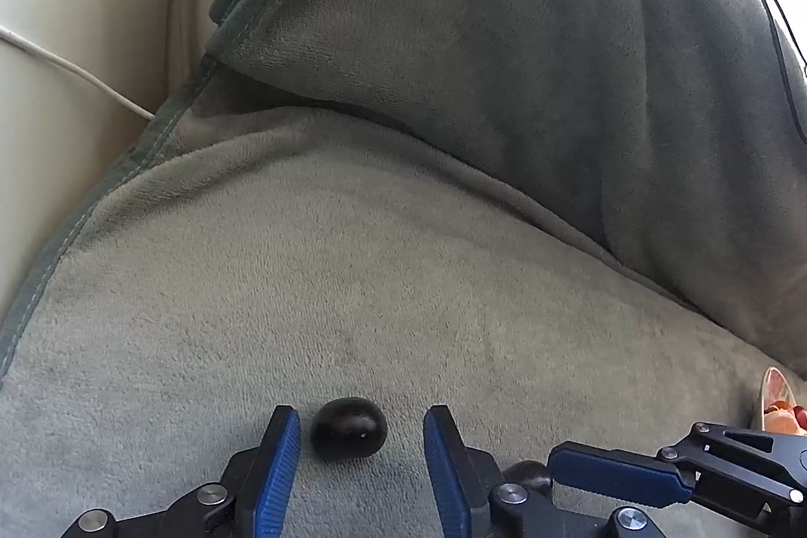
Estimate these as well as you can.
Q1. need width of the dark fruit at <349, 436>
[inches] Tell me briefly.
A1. A grasp on the dark fruit at <349, 436> requires a jaw opening of about 0.9 inches.

